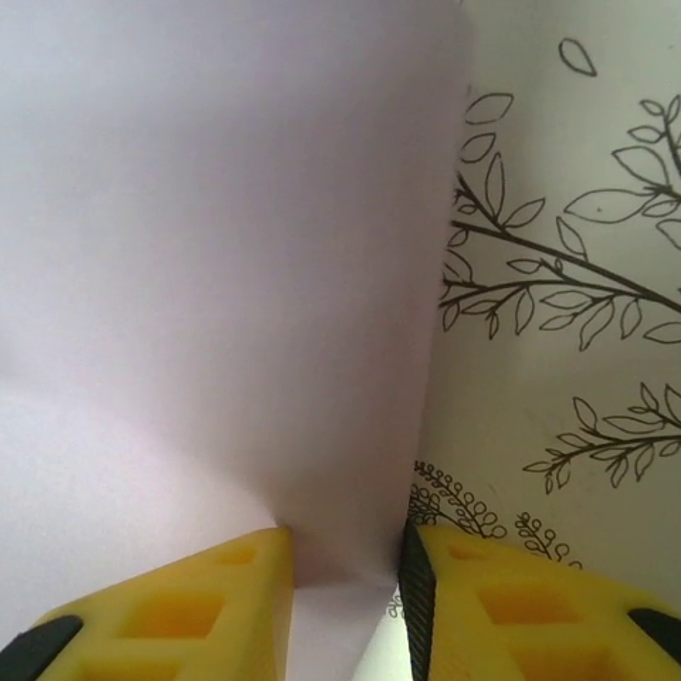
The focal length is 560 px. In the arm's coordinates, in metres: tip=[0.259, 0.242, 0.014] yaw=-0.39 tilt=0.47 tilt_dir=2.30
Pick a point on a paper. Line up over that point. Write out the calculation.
Paper: pixel (168, 212)
Spot straight below the gripper: (357, 543)
Gap right in the picture ≈ -0.030 m
Gap up in the picture ≈ 0.056 m
Picture right, in the arm's axes = (cos(yaw), sin(yaw)) = (cos(-0.39), sin(-0.39)) = (0.925, -0.380)
Picture up, in the arm's axes = (-sin(yaw), cos(yaw)) = (0.380, 0.925)
Move = gap right * picture right + gap up * picture up = -0.030 * (0.925, -0.380) + 0.056 * (0.380, 0.925) = (-0.006, 0.063) m
New position = tip + move = (0.259, 0.242) + (-0.006, 0.063) = (0.253, 0.305) m
Distance to move = sqrt((-0.006)^2 + 0.063^2) = 0.063 m
Lined up to begin with (within 0.02 m)? 0.063 >= 0.02, so no
